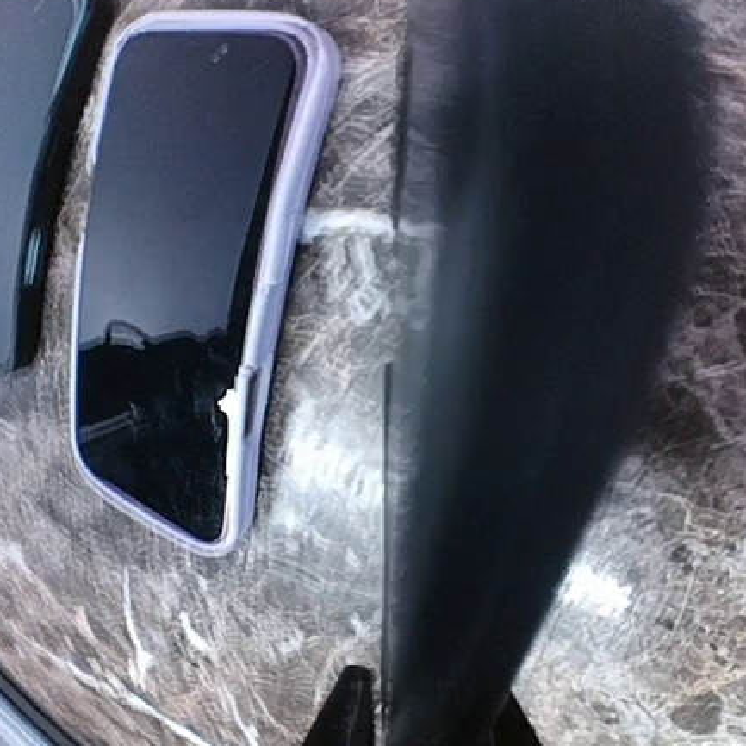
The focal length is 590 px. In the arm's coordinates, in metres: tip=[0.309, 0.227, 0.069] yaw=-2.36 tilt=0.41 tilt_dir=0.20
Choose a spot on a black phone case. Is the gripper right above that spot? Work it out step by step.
Black phone case: pixel (83, 50)
Spot straight below the gripper: (487, 565)
Offset right in the picture: about -0.131 m
Offset up in the picture: about 0.145 m
Picture right, in the arm's axes = (cos(yaw), sin(yaw)) = (cos(-2.36), sin(-2.36)) = (-0.710, -0.704)
Picture up, in the arm's axes = (-sin(yaw), cos(yaw)) = (0.704, -0.710)
Move = offset right * picture right + offset up * picture up = -0.131 * (-0.710, -0.704) + 0.145 * (0.704, -0.710) = (0.195, -0.011) m
New position = tip + move = (0.309, 0.227) + (0.195, -0.011) = (0.504, 0.216) m
Distance to move = sqrt(0.195^2 + (-0.011)^2) = 0.195 m
Lined up (within 0.02 m)? 0.195 >= 0.02, so no
